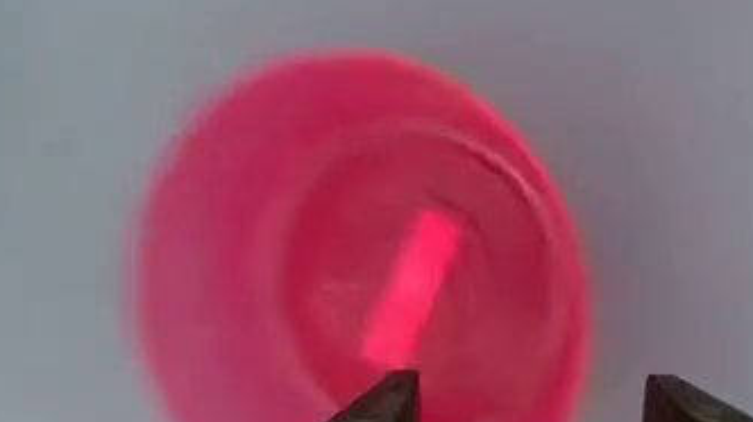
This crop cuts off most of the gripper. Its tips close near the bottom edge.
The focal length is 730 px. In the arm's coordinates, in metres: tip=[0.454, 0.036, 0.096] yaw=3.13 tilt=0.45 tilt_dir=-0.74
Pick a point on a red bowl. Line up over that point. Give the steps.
Red bowl: pixel (359, 241)
Going straight down, the gripper lands at: (613, 329)
Offset right in the picture ≈ -0.069 m
Offset up in the picture ≈ 0.022 m
Picture right, in the arm's axes = (cos(yaw), sin(yaw)) = (cos(3.13), sin(3.13)) = (-1.000, 0.012)
Picture up, in the arm's axes = (-sin(yaw), cos(yaw)) = (-0.012, -1.000)
Move = offset right · picture right + offset up · picture up = -0.069 · (-1.000, 0.012) + 0.022 · (-0.012, -1.000) = (0.069, -0.023) m
New position = tip + move = (0.454, 0.036) + (0.069, -0.023) = (0.523, 0.013) m
Distance to move = √(0.069² + (-0.023)²) = 0.073 m
Lined up already (within 0.02 m)? 0.073 ≥ 0.02, so no
